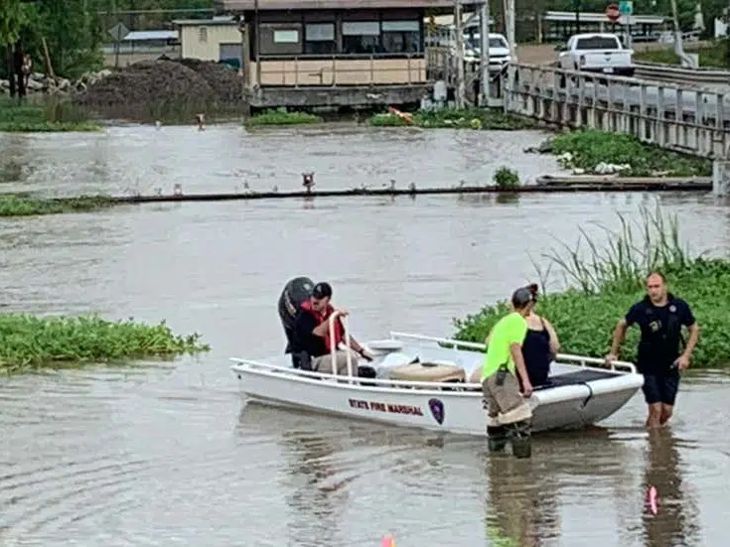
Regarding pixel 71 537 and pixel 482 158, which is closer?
pixel 71 537

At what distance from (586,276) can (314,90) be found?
54060 millimetres

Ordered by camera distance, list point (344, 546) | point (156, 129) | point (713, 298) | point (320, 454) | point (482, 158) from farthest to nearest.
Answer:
point (156, 129), point (482, 158), point (713, 298), point (320, 454), point (344, 546)

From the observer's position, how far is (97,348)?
22272 millimetres

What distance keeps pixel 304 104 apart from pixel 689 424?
61.6m

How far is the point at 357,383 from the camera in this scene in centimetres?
1803

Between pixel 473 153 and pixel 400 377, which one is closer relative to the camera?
pixel 400 377

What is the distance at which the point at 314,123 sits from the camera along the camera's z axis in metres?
73.2

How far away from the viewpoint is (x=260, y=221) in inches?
1527

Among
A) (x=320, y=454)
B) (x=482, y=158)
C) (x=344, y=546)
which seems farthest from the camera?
(x=482, y=158)

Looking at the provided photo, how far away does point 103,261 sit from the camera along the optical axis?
32.5m

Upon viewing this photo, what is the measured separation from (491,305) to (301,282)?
660 cm

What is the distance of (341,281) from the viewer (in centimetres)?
2909

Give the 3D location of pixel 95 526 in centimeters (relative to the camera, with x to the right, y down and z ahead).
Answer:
(-197, 185, 1457)

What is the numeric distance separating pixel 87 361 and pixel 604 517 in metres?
9.20

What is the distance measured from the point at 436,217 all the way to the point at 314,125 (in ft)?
112

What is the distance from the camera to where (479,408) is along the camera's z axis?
55.5ft

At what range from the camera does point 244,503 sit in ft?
50.2

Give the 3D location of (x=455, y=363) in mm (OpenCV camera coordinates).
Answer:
(861, 861, 18926)

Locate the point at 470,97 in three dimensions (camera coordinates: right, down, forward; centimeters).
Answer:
(396, -661, 7469)

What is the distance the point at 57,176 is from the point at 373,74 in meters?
29.2

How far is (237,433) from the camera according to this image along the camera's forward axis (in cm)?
1823

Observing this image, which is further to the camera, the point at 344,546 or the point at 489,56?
the point at 489,56
